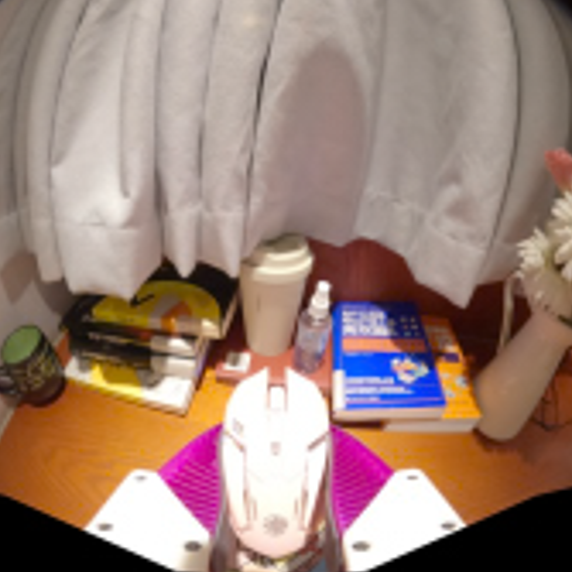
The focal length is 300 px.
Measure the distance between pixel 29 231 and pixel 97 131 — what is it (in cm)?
22.5

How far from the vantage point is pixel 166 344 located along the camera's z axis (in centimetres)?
35.5

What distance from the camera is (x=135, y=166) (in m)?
0.196

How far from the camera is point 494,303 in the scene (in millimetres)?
473

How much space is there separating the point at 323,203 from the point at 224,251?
13.5cm

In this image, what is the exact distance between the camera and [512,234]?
29.3 cm

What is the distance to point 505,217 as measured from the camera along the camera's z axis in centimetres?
28.2

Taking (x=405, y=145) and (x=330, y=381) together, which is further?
(x=330, y=381)

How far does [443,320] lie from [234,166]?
450 millimetres

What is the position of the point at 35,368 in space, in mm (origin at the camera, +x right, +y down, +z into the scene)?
(-333, 102, 281)

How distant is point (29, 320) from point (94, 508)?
0.313m

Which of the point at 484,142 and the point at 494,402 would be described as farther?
the point at 494,402

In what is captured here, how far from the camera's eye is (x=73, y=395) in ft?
1.111

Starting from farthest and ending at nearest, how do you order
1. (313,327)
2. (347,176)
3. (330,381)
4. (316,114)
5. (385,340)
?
(385,340), (330,381), (313,327), (347,176), (316,114)

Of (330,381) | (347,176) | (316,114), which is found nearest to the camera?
(316,114)

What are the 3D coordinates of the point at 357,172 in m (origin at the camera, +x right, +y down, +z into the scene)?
(0.081, -0.128, 0.315)

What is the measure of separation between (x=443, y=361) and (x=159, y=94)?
19.18 inches

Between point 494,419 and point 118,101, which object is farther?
point 494,419

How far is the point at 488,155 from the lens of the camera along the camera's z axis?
0.208 metres

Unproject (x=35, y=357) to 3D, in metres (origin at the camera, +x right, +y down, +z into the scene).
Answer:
(-0.331, 0.087, 0.283)

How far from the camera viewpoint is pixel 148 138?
19.2cm

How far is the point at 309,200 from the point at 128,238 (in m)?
0.199

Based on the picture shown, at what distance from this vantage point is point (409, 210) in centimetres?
35.6
